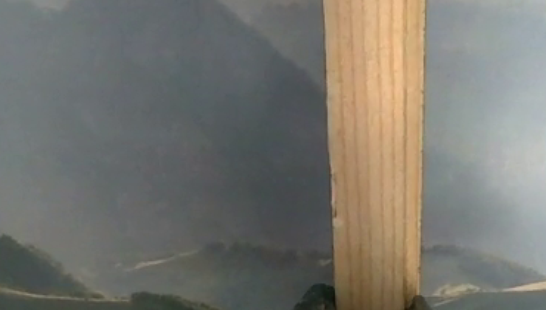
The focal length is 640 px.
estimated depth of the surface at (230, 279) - 8 inches
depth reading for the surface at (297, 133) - 7 inches
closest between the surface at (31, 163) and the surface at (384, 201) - The surface at (384, 201)
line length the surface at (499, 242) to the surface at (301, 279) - 2 inches
